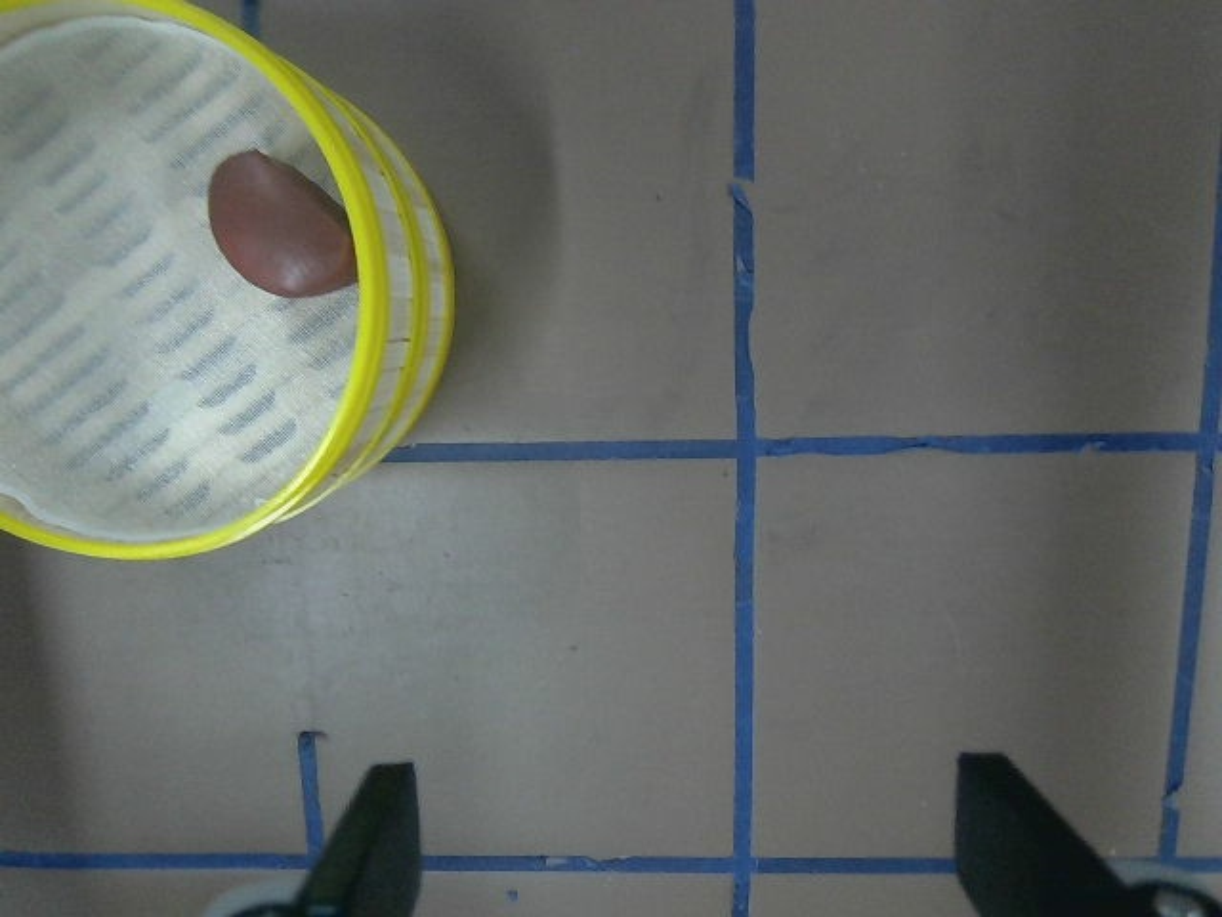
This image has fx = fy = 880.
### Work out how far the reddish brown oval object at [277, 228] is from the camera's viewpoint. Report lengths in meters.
0.341 m

